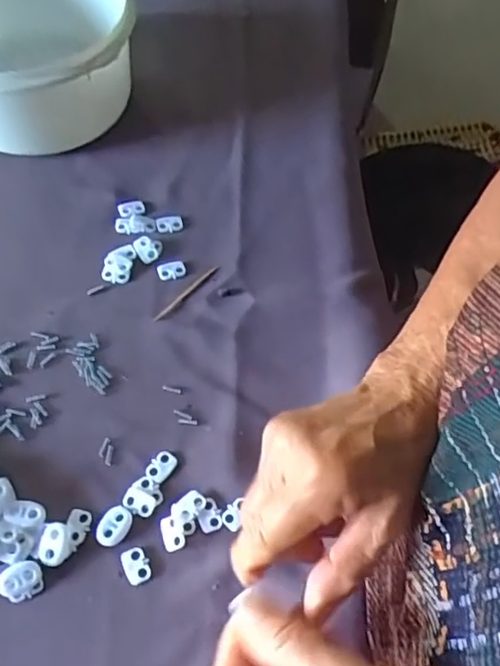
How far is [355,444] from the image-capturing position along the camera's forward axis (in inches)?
9.95

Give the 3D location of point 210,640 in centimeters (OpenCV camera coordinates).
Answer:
(-2.1, 16.1, 29.6)

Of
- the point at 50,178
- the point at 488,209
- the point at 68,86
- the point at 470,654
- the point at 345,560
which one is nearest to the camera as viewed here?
the point at 470,654

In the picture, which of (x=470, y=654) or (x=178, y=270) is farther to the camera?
(x=178, y=270)

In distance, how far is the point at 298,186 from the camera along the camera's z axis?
461 mm

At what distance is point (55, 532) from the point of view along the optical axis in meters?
0.309

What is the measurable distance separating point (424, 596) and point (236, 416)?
149 mm

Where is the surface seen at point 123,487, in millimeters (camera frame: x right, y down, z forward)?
(-73, 89, 333)

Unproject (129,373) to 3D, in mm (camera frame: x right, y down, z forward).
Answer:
(-76, 26, 370)

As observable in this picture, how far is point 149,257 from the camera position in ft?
1.365

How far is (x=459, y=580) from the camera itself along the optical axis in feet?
0.795

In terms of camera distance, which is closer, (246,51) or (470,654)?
(470,654)

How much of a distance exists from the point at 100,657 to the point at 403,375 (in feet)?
0.688

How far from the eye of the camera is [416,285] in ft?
2.550

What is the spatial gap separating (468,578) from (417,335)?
121 millimetres

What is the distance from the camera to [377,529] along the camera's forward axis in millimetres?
255

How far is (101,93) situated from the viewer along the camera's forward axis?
16.52 inches

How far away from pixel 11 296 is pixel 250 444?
0.193m

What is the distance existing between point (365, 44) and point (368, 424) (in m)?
1.014

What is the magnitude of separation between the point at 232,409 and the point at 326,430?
113 mm

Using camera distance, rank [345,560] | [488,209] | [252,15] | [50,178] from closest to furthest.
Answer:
[345,560]
[488,209]
[50,178]
[252,15]

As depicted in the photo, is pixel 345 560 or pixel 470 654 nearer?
pixel 470 654

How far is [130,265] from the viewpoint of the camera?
407 mm
